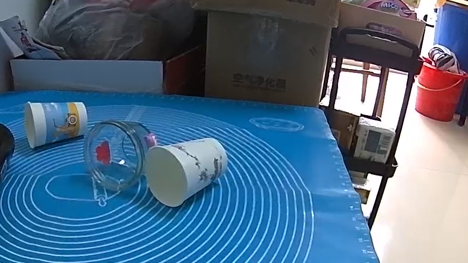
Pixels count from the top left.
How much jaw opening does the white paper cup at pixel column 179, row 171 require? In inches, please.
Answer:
2.3 in
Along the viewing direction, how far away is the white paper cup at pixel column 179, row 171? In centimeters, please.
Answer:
41.6 cm
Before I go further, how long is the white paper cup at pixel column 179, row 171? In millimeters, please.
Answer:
95 mm
